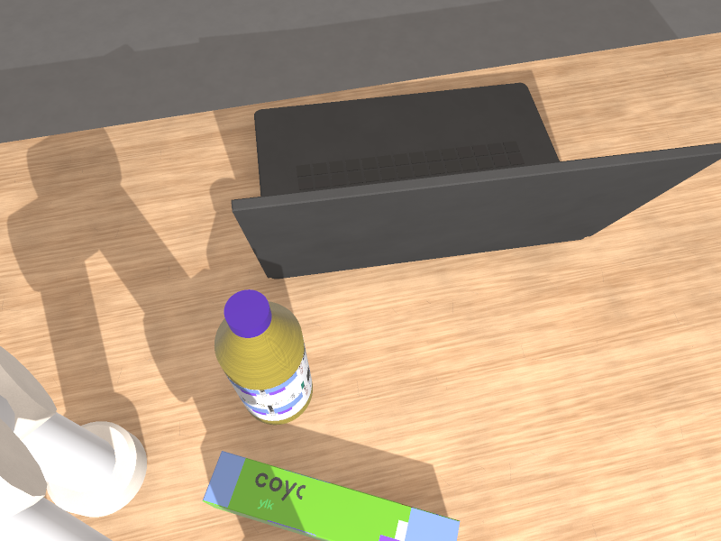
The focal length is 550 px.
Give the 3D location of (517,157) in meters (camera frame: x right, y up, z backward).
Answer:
(0.184, 0.132, -0.646)

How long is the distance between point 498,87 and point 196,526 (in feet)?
1.96

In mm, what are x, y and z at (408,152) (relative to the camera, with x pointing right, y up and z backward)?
(57, 138, -648)

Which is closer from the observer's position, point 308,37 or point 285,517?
point 285,517

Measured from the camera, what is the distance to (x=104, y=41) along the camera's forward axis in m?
1.85

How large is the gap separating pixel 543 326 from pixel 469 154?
0.725 ft

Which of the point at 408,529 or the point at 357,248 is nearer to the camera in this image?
the point at 408,529

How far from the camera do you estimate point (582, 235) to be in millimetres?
589

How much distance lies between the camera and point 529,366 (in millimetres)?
533

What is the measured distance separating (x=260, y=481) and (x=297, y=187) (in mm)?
321

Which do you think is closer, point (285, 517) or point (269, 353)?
point (269, 353)

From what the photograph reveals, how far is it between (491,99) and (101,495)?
23.53 inches

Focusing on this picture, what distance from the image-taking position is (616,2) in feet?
6.50

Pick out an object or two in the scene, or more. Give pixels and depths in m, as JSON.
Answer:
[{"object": "bottle", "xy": [264, 357], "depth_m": 0.387}, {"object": "box", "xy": [318, 506], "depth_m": 0.427}, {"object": "laptop", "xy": [435, 202], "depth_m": 0.403}]

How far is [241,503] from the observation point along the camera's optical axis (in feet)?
1.40

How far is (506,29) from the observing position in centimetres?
190.2

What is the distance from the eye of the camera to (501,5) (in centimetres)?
196.5

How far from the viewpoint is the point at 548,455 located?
49.2 centimetres
